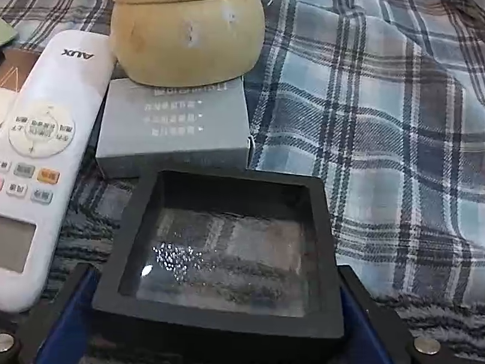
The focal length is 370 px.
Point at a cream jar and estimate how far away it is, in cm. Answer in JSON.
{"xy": [187, 30], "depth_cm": 14.1}
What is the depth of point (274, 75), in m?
0.188
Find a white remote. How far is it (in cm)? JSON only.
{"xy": [30, 162], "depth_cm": 13.4}
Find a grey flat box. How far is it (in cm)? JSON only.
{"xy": [174, 125], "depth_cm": 15.2}
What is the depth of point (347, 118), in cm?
17.3
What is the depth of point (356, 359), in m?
0.080
